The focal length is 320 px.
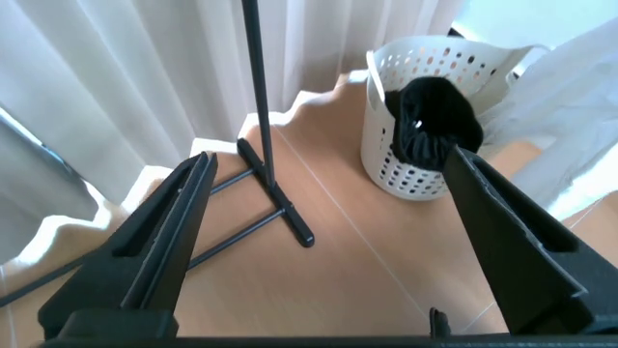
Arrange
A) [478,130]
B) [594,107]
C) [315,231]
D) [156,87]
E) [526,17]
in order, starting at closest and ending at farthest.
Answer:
1. [594,107]
2. [478,130]
3. [156,87]
4. [315,231]
5. [526,17]

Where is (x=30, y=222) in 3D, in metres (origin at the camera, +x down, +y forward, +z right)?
(0.129, 0.814, -0.717)

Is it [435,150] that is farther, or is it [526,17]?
[526,17]

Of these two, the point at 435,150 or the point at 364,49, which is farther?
the point at 364,49

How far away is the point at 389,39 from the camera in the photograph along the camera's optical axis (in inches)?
45.44

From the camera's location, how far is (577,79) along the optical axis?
496 mm

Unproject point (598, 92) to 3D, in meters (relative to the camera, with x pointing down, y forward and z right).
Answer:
(-0.122, 0.477, 0.440)

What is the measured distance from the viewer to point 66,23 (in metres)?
0.53

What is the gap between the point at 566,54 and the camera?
518 mm

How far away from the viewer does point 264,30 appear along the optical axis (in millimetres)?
802

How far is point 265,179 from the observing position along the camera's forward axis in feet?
3.10

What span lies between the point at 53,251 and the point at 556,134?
119.0cm

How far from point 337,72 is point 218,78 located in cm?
45.1

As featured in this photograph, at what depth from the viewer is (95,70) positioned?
616 millimetres

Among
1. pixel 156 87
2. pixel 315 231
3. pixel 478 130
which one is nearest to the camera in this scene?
pixel 478 130

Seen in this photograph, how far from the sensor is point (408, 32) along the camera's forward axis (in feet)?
3.86

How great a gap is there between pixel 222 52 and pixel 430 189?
0.64m

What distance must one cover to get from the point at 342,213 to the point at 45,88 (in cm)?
73.5

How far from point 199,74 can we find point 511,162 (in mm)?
1008

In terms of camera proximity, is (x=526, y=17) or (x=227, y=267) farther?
(x=526, y=17)

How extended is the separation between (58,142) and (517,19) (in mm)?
1371

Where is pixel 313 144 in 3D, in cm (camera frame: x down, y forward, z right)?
(-9.6, 105.6, 2.1)

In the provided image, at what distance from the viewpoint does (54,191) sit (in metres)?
0.73
